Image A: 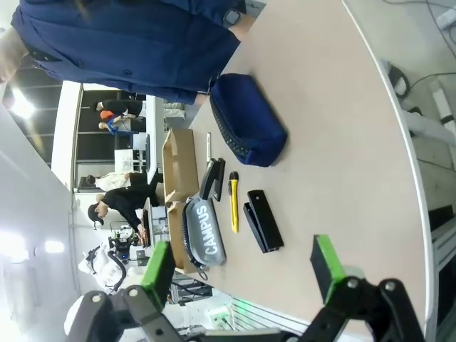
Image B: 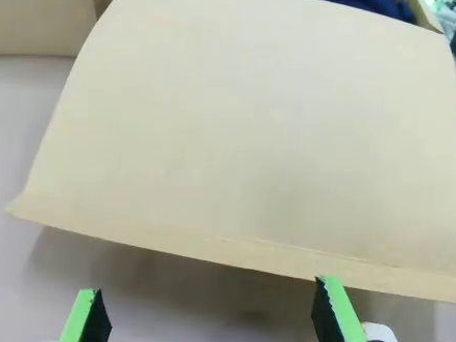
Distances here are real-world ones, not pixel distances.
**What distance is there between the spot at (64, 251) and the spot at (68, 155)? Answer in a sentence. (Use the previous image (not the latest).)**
In the real scene, the spot at (64, 251) and the spot at (68, 155) are separated by 201.7 centimetres, point to point.

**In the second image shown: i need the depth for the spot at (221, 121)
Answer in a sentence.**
The spot at (221, 121) is at a depth of 19.0 centimetres.

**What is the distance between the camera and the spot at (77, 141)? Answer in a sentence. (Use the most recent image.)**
The picture puts the spot at (77, 141) at a depth of 18.4 centimetres.

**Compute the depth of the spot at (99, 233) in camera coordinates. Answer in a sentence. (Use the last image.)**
The spot at (99, 233) has a depth from the camera of 15.8 centimetres.

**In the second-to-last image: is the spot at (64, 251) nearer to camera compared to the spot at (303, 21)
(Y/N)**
N.

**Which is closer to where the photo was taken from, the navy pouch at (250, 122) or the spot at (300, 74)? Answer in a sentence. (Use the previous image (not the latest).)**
Looking at the navy pouch at (250, 122) and the spot at (300, 74), what sits nearer the lens is the spot at (300, 74).

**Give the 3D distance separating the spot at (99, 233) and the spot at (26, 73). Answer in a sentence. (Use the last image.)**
In the real scene, the spot at (99, 233) and the spot at (26, 73) are separated by 23.3 centimetres, point to point.

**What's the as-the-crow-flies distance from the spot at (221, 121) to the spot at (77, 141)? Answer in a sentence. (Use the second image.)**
Going straight from the spot at (221, 121) to the spot at (77, 141) covers 7.6 centimetres.

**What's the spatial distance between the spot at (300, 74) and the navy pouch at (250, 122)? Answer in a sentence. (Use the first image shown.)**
The distance from the spot at (300, 74) to the navy pouch at (250, 122) is 12.0 centimetres.

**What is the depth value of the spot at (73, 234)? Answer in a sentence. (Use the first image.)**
Measured from the camera, the spot at (73, 234) is 496.6 centimetres away.

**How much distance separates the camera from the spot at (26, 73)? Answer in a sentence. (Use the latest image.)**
The spot at (26, 73) is at a depth of 30.8 centimetres.

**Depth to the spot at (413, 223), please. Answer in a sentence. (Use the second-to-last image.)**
The camera sees the spot at (413, 223) at a depth of 21.9 centimetres.

